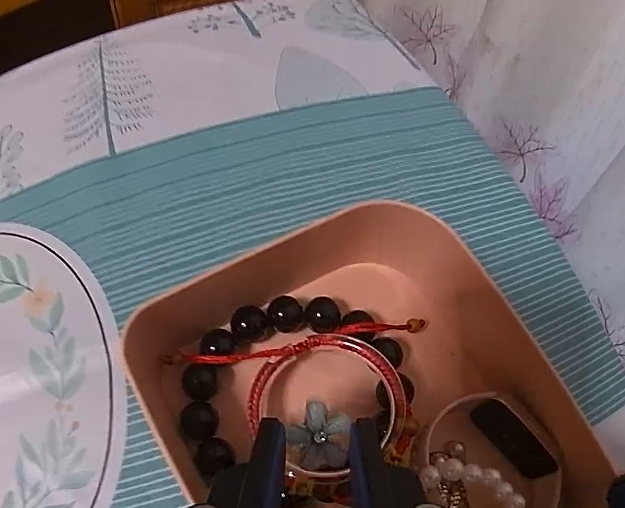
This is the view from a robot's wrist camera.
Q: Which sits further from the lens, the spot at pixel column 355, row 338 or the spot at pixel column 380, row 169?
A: the spot at pixel column 380, row 169
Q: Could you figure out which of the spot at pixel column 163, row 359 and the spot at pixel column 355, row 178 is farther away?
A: the spot at pixel column 355, row 178
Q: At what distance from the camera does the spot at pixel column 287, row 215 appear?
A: 223 millimetres
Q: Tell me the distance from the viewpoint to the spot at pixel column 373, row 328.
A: 179 millimetres
